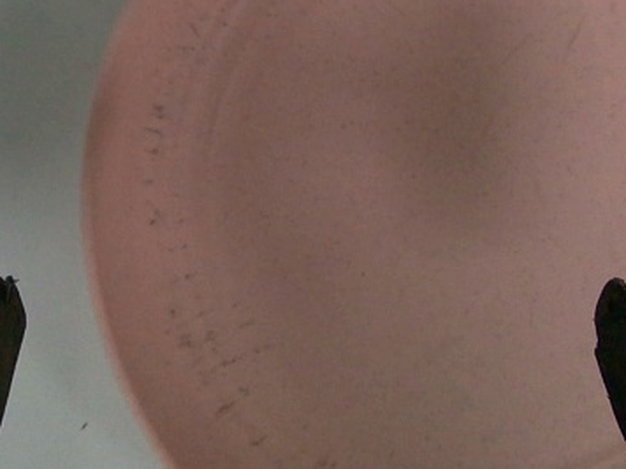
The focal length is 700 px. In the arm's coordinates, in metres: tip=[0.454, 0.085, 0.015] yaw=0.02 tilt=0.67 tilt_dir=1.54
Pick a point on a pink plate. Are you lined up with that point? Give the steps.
Pink plate: at (447, 72)
Going straight down, the gripper lands at: (244, 263)
Offset right in the image: about 0.057 m
Offset up in the image: about 0.053 m
Image right, in the arm's axes = (cos(yaw), sin(yaw)) = (cos(0.02), sin(0.02)) = (1.000, 0.020)
Image up, in the arm's axes = (-sin(yaw), cos(yaw)) = (-0.020, 1.000)
Move = offset right * image right + offset up * image up = 0.057 * (1.000, 0.020) + 0.053 * (-0.020, 1.000) = (0.056, 0.054) m
Goal = tip + move = (0.454, 0.085) + (0.056, 0.054) = (0.510, 0.139) m
Distance to move = sqrt(0.056^2 + 0.054^2) = 0.078 m
Lined up (within 0.02 m)? 0.078 >= 0.02, so no
